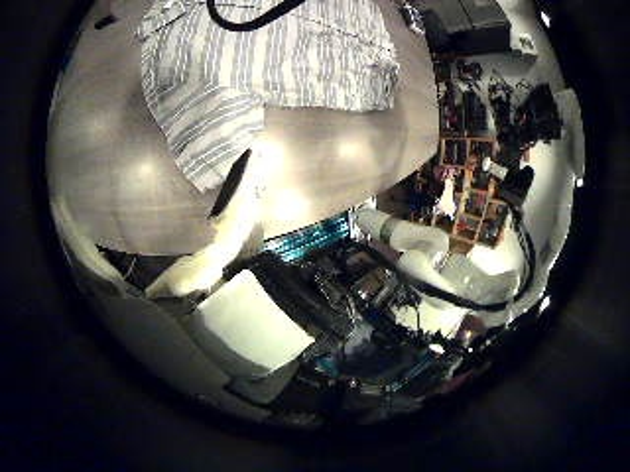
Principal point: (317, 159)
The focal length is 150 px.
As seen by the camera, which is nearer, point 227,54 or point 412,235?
point 227,54

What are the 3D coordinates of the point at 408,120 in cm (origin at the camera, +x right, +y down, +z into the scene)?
(34.6, -14.6, 50.2)

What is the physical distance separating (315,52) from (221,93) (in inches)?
8.41

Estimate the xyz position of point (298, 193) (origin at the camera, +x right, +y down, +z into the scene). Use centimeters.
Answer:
(-4.0, 7.3, 31.1)

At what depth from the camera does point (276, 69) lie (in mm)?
249

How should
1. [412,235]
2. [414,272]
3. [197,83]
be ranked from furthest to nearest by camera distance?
[412,235]
[414,272]
[197,83]

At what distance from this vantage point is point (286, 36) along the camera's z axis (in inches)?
9.47

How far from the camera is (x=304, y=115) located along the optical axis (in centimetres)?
30.0

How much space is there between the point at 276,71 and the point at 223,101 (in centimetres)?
11.1

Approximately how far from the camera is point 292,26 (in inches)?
9.45

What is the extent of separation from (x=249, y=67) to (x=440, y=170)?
1885mm

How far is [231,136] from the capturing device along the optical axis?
8.71 inches

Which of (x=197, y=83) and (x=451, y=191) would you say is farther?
(x=451, y=191)

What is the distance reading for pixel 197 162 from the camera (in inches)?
7.67

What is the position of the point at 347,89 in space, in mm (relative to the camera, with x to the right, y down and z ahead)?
(72, -167, 333)

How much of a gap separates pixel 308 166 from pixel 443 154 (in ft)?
7.55

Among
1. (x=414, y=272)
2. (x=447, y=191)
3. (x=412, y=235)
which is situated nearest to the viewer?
(x=414, y=272)

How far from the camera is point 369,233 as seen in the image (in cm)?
45.4

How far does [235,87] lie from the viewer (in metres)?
0.22

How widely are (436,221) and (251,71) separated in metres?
3.02

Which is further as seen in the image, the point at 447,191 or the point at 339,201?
the point at 447,191

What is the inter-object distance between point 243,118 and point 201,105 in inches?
2.95

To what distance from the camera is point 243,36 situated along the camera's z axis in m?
0.20
